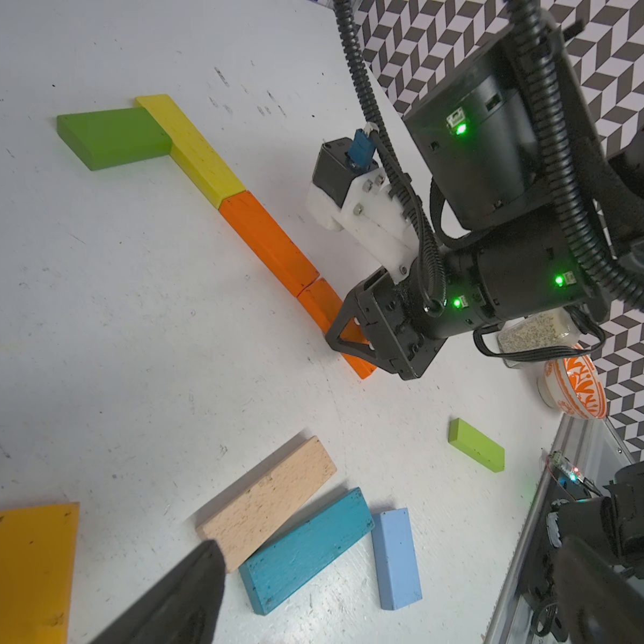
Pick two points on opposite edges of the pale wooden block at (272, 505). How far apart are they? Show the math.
Real span ≈ 3.0 cm
Edges: (255, 483), (285, 521)
Span in pixels = √((285 − 255)² + (521 − 483)²) = 48 px
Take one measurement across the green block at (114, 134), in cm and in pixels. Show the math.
Real span ≈ 3.7 cm
Edges: (112, 110), (117, 164)
Span in pixels = √((117 − 112)² + (164 − 110)²) = 54 px
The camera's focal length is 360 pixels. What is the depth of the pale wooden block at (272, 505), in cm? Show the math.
Distance = focal length × real span / span in pixels = 360 × 3.0 / 48 = 22.5 cm
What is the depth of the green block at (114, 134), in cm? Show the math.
Distance = focal length × real span / span in pixels = 360 × 3.7 / 54 = 24.7 cm
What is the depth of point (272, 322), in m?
0.289
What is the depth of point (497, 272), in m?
0.194
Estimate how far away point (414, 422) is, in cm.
34.7
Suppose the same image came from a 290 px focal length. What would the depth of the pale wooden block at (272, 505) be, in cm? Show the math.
Distance = focal length × real span / span in pixels = 290 × 3.0 / 48 = 18.1 cm
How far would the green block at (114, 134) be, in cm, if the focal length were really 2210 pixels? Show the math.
Distance = focal length × real span / span in pixels = 2210 × 3.7 / 54 = 151.4 cm
